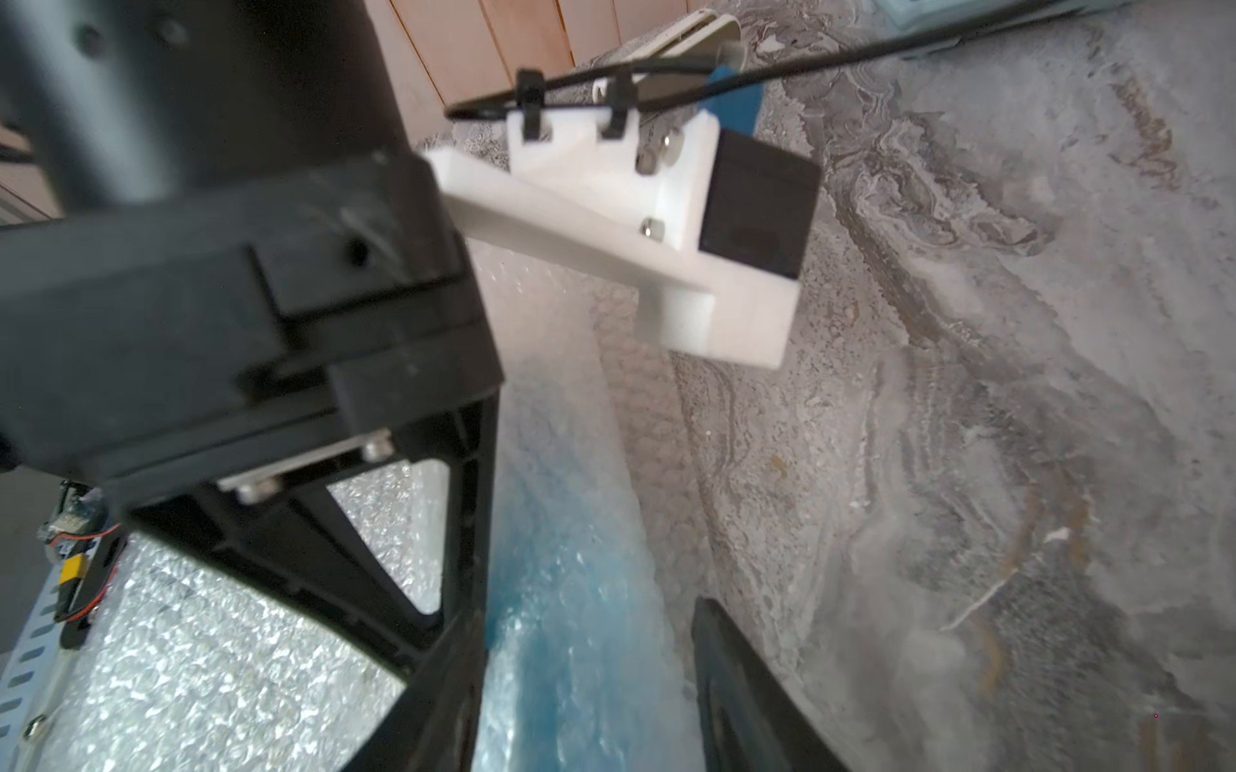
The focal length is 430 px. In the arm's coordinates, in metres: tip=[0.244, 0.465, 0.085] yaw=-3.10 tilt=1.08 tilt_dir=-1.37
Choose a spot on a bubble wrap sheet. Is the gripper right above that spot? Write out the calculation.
Bubble wrap sheet: at (212, 682)
Spot straight below the gripper: (654, 652)
Gap right in the picture ≈ -0.204 m
Gap up in the picture ≈ -0.009 m
Picture right, in the arm's axes = (cos(yaw), sin(yaw)) = (cos(-3.10), sin(-3.10)) = (-0.999, -0.042)
Picture up, in the arm's axes = (-sin(yaw), cos(yaw)) = (0.042, -0.999)
Move = gap right × picture right + gap up × picture up = -0.204 × (-0.999, -0.042) + (-0.009) × (0.042, -0.999) = (0.203, 0.018) m
Target = tip + move = (0.244, 0.465) + (0.203, 0.018) = (0.447, 0.483) m
Length of the move = √(0.203² + 0.018²) = 0.204 m
Lined up (within 0.02 m)? 0.204 ≥ 0.02, so no
